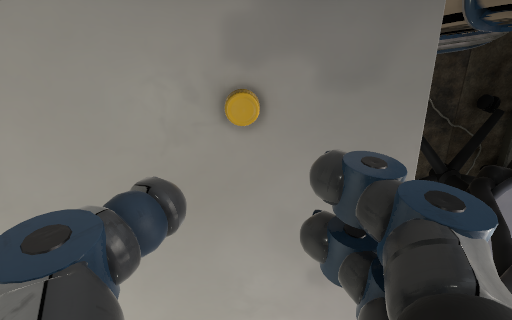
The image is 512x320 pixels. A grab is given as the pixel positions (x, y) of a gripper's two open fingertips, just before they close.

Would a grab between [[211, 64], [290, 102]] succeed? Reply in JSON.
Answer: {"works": false, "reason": "slips"}

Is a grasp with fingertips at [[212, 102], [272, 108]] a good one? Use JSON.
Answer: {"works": true}

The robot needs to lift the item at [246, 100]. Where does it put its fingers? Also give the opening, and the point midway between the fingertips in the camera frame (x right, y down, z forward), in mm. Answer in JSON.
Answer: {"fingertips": [[213, 105], [271, 106]], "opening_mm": 52, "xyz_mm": [-12, -49, 239]}

